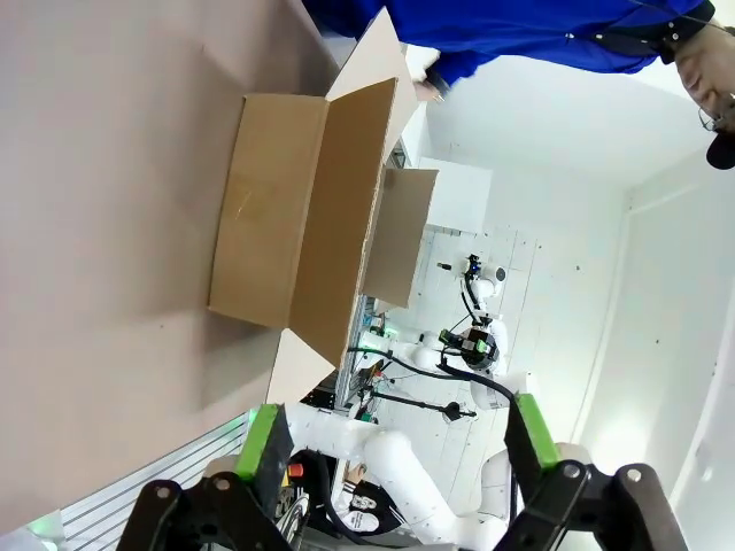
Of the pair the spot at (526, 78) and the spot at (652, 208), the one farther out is the spot at (652, 208).
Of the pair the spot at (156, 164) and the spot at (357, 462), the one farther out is the spot at (357, 462).
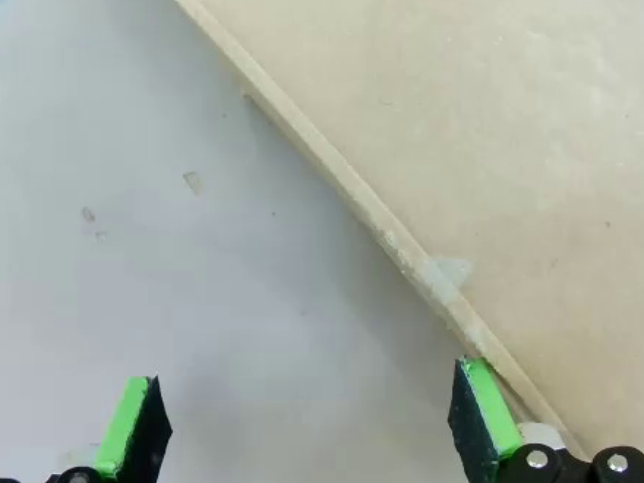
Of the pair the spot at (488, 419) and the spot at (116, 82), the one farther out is the spot at (116, 82).
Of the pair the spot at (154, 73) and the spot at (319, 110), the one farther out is the spot at (154, 73).
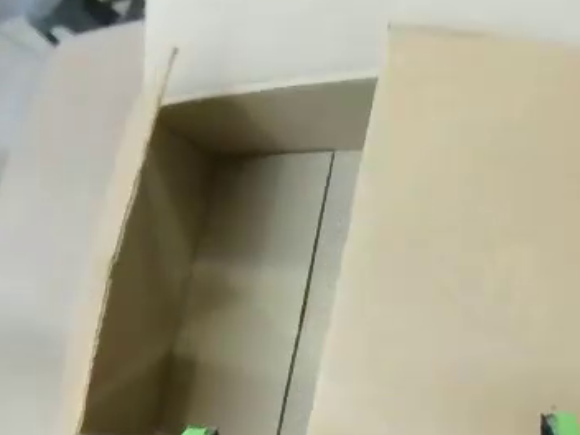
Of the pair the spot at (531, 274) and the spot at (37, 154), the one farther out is the spot at (37, 154).
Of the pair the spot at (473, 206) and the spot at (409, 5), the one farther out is the spot at (409, 5).
